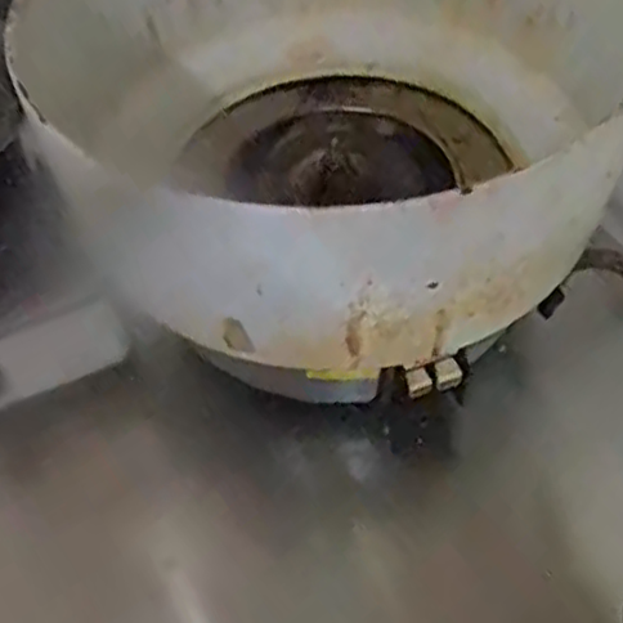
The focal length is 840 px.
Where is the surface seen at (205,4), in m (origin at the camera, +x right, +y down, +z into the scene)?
(-0.110, -0.319, 0.853)

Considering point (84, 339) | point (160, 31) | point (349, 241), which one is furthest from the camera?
point (160, 31)

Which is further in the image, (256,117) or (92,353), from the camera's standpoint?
(256,117)

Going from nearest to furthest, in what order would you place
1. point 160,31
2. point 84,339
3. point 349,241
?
point 349,241
point 84,339
point 160,31

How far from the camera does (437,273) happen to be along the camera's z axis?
0.521 meters

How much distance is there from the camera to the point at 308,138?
2.775ft

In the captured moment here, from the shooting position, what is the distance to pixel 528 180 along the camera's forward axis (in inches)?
19.25

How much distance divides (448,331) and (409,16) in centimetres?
41.4

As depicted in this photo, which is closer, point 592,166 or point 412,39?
point 592,166

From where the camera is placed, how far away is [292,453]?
76.4 cm

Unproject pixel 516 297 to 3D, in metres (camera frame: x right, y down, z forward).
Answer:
(0.144, -0.010, 0.591)

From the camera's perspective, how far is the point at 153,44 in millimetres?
833

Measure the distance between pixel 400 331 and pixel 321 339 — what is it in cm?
5.4

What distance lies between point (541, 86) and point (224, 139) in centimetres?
31.6

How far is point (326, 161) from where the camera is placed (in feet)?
2.768

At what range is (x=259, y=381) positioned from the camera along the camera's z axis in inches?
25.89

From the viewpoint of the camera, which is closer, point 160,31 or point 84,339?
point 84,339

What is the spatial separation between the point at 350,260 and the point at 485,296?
0.382ft

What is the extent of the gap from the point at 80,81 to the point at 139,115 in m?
0.091

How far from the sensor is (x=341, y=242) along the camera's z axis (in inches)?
18.92

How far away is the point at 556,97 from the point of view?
789mm

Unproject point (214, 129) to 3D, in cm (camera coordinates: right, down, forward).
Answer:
(-10.0, -18.7, 85.0)

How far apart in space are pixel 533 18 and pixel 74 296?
0.498 metres
